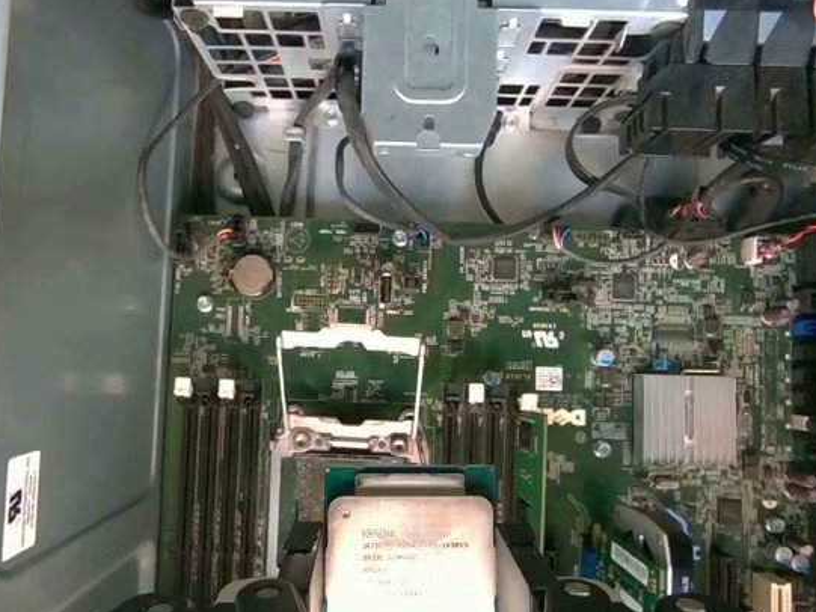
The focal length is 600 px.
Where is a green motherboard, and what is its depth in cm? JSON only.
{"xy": [557, 354], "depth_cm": 28.9}
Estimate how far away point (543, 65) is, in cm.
26.2
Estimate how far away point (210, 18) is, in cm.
23.3
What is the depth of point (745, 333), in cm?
28.8
